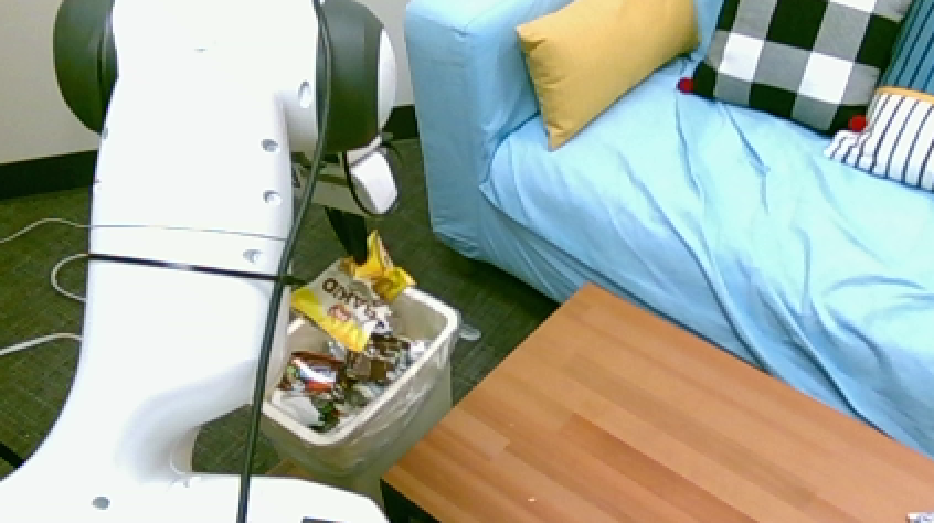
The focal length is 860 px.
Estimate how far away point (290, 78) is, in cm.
55.1
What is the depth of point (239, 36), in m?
0.541
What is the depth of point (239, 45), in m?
0.541
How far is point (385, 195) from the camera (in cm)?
107.3
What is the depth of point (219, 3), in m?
0.545
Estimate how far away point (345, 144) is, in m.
0.598
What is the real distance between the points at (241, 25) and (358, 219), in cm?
61.7
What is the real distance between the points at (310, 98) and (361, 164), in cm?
49.8
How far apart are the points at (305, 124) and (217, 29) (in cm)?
7.7
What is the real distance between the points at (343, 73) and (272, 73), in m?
0.044
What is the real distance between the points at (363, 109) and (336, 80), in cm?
2.6
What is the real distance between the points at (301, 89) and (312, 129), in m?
0.030
